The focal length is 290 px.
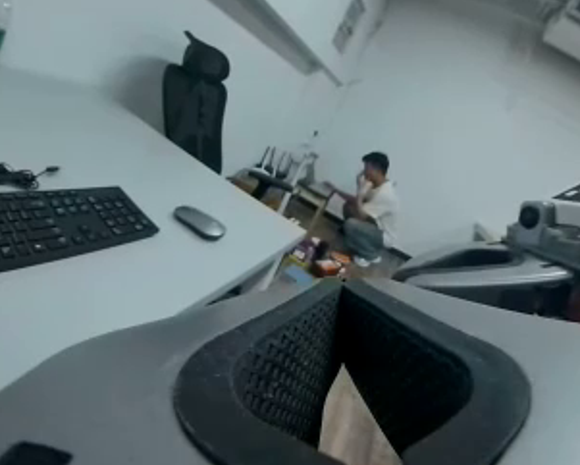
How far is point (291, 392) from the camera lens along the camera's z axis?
3.58 inches

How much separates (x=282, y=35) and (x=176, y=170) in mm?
1558

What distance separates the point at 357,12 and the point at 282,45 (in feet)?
3.264

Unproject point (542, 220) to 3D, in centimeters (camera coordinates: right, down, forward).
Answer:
(17.7, 0.4, 16.7)

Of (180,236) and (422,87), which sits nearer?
(180,236)

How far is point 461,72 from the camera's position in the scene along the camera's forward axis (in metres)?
2.399

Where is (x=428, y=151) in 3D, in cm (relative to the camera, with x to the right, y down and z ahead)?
(145.7, -79.7, 275.9)

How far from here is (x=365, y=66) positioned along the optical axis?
277.6 centimetres

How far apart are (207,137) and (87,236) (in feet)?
3.280

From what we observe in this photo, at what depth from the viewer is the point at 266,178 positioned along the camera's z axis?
1.474 m

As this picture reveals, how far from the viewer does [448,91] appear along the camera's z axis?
2.512 meters

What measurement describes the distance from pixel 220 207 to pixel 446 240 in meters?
2.899

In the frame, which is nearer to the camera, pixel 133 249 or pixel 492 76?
pixel 133 249

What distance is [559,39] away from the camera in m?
1.697

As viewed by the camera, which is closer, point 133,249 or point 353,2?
point 133,249

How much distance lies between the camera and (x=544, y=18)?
1.795m

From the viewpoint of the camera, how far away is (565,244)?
0.470ft

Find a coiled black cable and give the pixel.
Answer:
[18,178]
